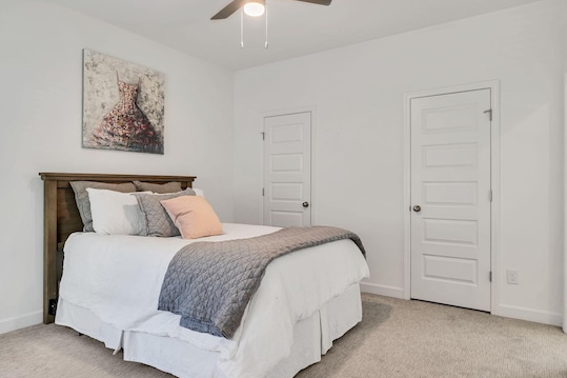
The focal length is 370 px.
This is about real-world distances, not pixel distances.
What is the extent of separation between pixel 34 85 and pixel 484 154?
12.4ft

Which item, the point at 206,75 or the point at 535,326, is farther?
the point at 206,75

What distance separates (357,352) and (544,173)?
82.4 inches

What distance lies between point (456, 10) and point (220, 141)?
2.88m

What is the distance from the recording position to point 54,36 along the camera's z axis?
10.1ft

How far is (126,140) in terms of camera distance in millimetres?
3621

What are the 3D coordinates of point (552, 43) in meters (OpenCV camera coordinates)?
(2.16, -1.16, 2.99)

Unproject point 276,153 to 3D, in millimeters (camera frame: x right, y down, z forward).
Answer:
(-89, -435, 4552)

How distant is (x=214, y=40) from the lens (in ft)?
12.7

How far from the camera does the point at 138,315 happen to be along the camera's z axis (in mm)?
2195

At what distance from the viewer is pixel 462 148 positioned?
11.0 ft

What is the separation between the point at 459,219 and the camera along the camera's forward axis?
3392 mm

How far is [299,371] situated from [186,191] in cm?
186

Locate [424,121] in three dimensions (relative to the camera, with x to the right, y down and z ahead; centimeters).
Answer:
(135, -64, 356)

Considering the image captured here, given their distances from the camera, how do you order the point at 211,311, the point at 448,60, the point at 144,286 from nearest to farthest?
the point at 211,311, the point at 144,286, the point at 448,60

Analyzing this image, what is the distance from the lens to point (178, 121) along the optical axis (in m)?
4.16

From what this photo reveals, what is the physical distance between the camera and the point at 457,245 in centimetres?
340

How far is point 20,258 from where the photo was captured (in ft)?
9.46

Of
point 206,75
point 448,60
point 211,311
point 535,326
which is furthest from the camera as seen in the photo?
point 206,75

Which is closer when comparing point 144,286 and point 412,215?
point 144,286

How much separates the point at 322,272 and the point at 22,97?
2615 millimetres

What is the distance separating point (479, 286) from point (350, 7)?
2.67m
